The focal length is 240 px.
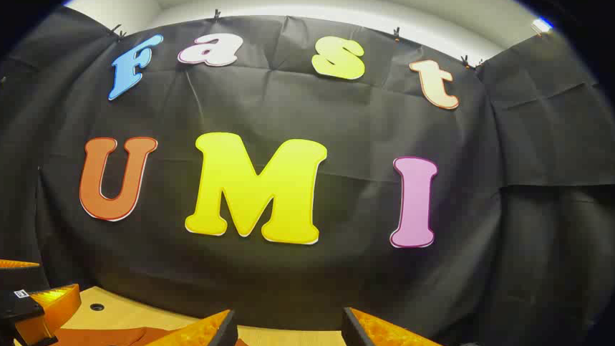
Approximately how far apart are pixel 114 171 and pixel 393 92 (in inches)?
38.63

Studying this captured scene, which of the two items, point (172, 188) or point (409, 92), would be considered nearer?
point (172, 188)

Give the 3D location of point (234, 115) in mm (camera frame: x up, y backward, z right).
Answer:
(198, -640, -209)

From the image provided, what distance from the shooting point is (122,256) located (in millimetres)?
513

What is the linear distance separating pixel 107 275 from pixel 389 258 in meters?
0.966

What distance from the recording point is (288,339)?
492 mm

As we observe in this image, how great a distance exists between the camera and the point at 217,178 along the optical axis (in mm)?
599

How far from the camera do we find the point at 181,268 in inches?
21.35

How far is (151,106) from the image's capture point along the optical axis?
614mm

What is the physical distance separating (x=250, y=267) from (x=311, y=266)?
0.554ft

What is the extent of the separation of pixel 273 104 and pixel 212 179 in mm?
309

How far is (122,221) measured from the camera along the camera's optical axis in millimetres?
529

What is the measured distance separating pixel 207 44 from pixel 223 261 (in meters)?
0.884

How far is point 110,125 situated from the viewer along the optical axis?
58.0 cm

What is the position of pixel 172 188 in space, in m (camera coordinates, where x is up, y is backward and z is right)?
(-0.038, -0.577, -0.382)

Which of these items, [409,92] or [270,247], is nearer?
[270,247]

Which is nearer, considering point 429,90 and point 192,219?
point 192,219

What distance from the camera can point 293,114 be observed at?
668mm

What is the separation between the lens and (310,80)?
0.708 metres

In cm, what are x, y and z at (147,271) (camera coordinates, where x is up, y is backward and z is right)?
(-32.1, -52.1, -49.2)

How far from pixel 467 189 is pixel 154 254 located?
1.034 m
